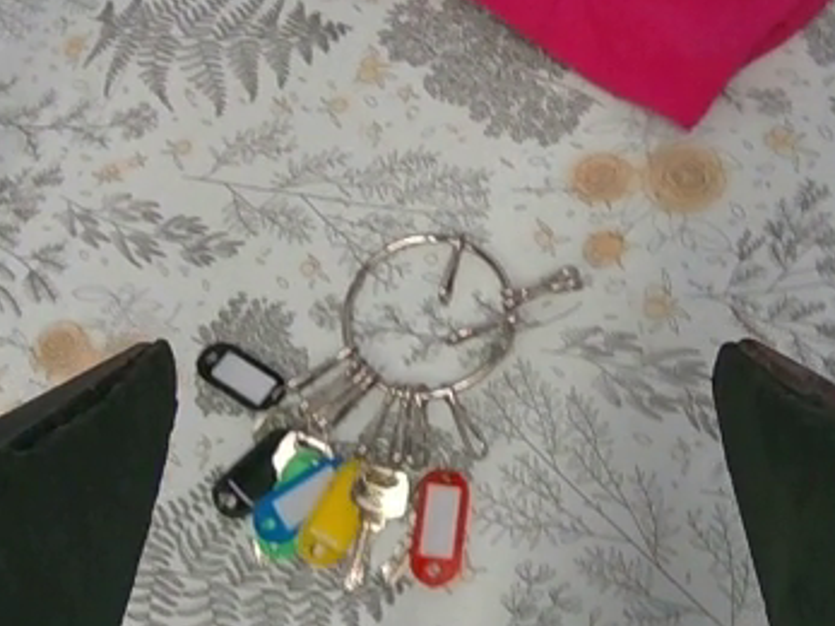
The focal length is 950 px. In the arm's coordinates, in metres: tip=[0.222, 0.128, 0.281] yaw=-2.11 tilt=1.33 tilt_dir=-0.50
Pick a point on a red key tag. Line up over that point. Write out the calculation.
Red key tag: pixel (446, 489)
Where the gripper would land: (545, 572)
Offset right in the image: about -0.042 m
Offset up in the image: about 0.035 m
Image right, in the arm's axes = (cos(yaw), sin(yaw)) = (cos(-2.11), sin(-2.11)) = (-0.513, -0.858)
Image up, in the arm's axes = (-sin(yaw), cos(yaw)) = (0.858, -0.513)
Move = offset right * image right + offset up * image up = -0.042 * (-0.513, -0.858) + 0.035 * (0.858, -0.513) = (0.052, 0.018) m
Goal = tip + move = (0.222, 0.128) + (0.052, 0.018) = (0.274, 0.146) m
Distance to move = sqrt(0.052^2 + 0.018^2) = 0.055 m
Lined up before moving (within 0.02 m)? 0.055 >= 0.02, so no
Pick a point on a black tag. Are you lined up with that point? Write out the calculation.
Black tag: pixel (227, 364)
Where the gripper would land: (545, 572)
Offset right in the image: about -0.148 m
Offset up in the image: about 0.096 m
Image right, in the arm's axes = (cos(yaw), sin(yaw)) = (cos(-2.11), sin(-2.11)) = (-0.513, -0.858)
Image up, in the arm's axes = (-sin(yaw), cos(yaw)) = (0.858, -0.513)
Move = offset right * image right + offset up * image up = -0.148 * (-0.513, -0.858) + 0.096 * (0.858, -0.513) = (0.158, 0.078) m
Goal = tip + move = (0.222, 0.128) + (0.158, 0.078) = (0.380, 0.206) m
Distance to move = sqrt(0.158^2 + 0.078^2) = 0.176 m
Lined up (within 0.02 m)? 0.176 >= 0.02, so no
